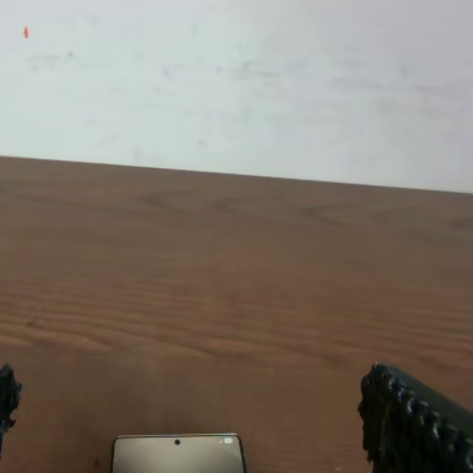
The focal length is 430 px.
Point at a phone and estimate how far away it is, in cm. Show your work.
Position in the image: (191, 452)
Opposite edges: (112, 453), (242, 453)
Size in pixels = 242 - 112 = 130 px
Real size ≈ 7.4 cm
Distance from the camera = focal length · real size / size in pixels = 430 · 7.4 / 130 = 24.5 cm
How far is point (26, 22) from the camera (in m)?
0.519
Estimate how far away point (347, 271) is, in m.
0.430
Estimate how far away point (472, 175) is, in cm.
62.3
